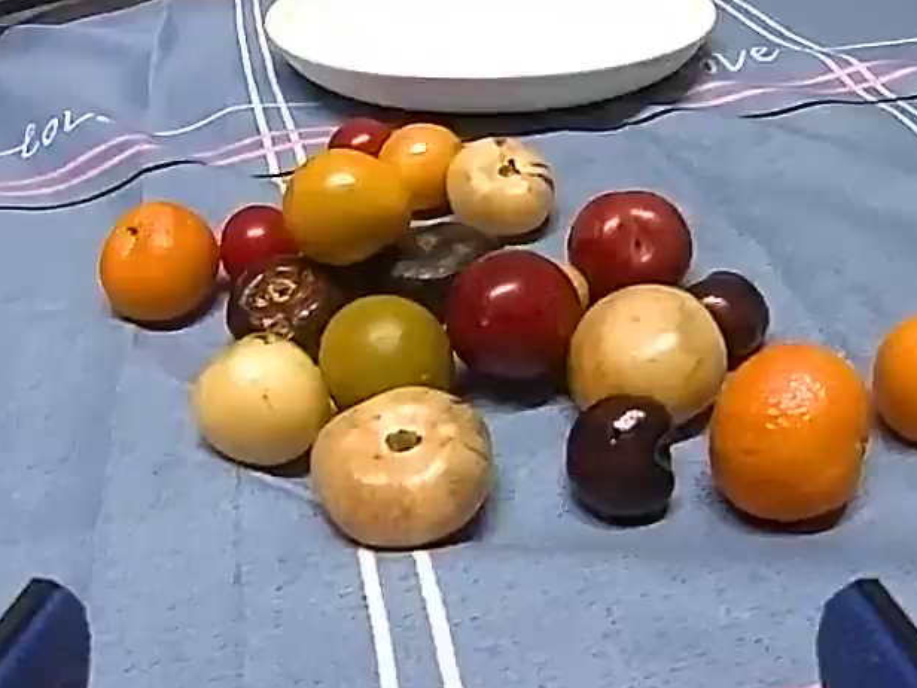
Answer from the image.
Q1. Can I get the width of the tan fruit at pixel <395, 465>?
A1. 4.5 cm.

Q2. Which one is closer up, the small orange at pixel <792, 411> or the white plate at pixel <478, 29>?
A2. The small orange.

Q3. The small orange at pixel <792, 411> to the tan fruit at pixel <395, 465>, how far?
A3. 9.9 cm.

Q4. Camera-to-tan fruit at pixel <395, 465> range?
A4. 22.4 cm.

